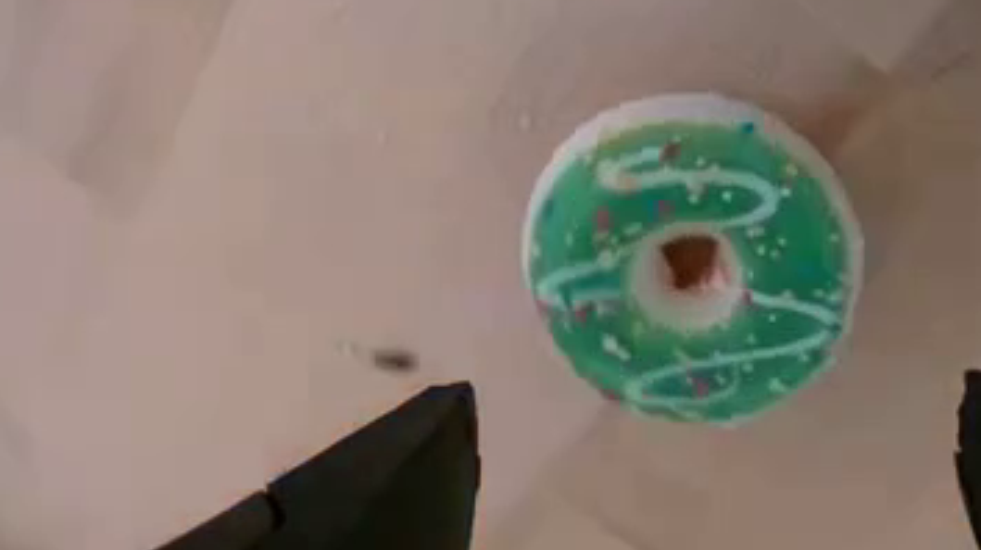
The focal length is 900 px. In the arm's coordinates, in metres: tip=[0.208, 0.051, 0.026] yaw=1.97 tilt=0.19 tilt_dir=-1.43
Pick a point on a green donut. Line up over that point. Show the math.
Green donut: at (693, 276)
Where the gripper would land: (724, 334)
Gap right in the picture ~ -0.006 m
Gap up in the picture ~ 0.007 m
Picture right, in the arm's axes = (cos(yaw), sin(yaw)) = (cos(1.97), sin(1.97)) = (-0.389, 0.921)
Picture up, in the arm's axes = (-sin(yaw), cos(yaw)) = (-0.921, -0.389)
Move = gap right * picture right + gap up * picture up = -0.006 * (-0.389, 0.921) + 0.007 * (-0.921, -0.389) = (-0.004, -0.008) m
Target = tip + move = (0.208, 0.051) + (-0.004, -0.008) = (0.204, 0.043) m
Distance to move = sqrt((-0.004)**2 + (-0.008)**2) = 0.009 m
Lined up to begin with (within 0.02 m)? 0.009 < 0.02, so yes
